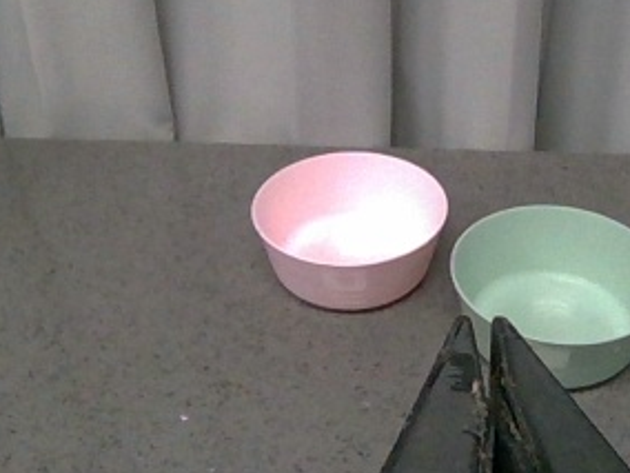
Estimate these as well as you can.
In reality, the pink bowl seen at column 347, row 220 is 11.4 centimetres wide.
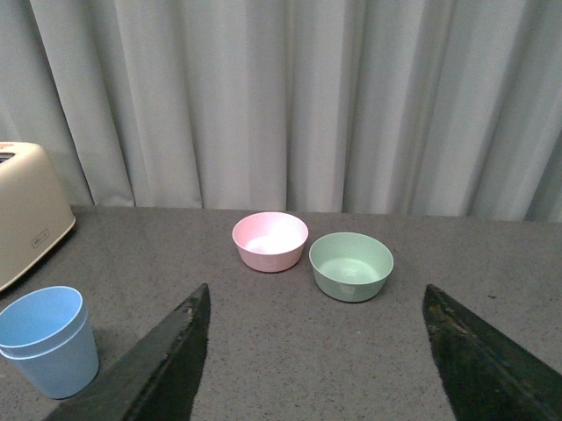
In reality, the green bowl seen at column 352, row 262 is 11.5 centimetres wide.
